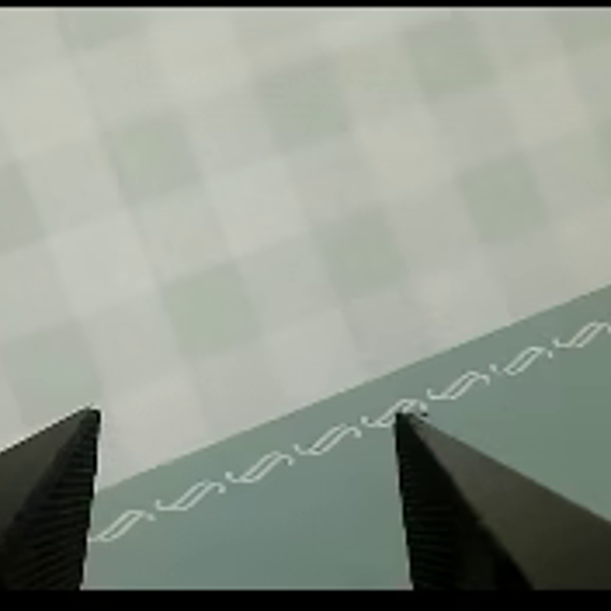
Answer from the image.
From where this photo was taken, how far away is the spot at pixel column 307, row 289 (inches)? Roughly 16 in.
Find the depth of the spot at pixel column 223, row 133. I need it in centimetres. It's about 40 cm away.
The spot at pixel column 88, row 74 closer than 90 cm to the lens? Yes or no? yes
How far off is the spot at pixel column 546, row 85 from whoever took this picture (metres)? Close to 0.43 m.
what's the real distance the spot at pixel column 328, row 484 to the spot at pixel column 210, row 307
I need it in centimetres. I'd say 10 cm.
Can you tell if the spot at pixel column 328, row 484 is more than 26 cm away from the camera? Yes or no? yes
